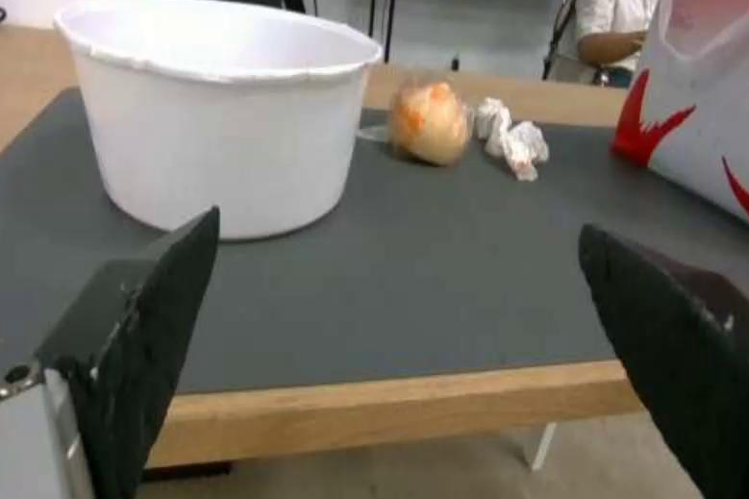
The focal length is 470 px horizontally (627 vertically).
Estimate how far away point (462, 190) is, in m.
0.450
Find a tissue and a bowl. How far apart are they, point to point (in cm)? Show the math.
Tissue: at (511, 138), depth ≈ 50.7 cm
Bowl: at (222, 112), depth ≈ 28.2 cm
Gap across the image ≈ 24.7 cm
Depth gap = 50.7 - 28.2 = 22.5 cm
Straight-line distance = √(gap across the image² + depth gap²) = √(24.7² + 22.5²) = 33.4 cm
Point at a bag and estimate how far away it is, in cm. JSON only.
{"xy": [747, 54], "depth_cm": 41.7}
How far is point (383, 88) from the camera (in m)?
0.731
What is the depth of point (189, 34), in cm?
44.3
